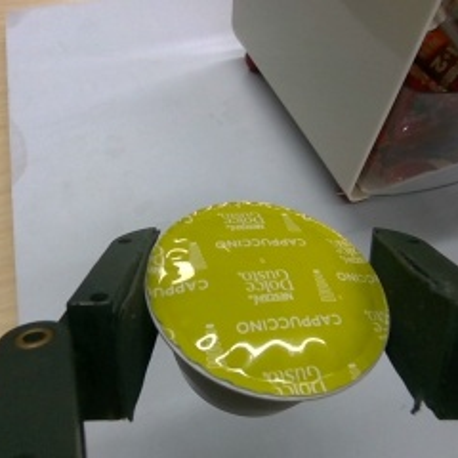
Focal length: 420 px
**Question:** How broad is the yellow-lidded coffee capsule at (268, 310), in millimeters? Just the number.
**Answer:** 50

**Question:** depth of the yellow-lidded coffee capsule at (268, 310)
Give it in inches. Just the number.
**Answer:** 3.3

